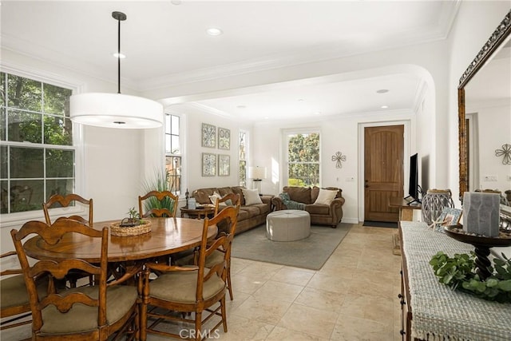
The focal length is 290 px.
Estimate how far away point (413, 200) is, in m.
4.320
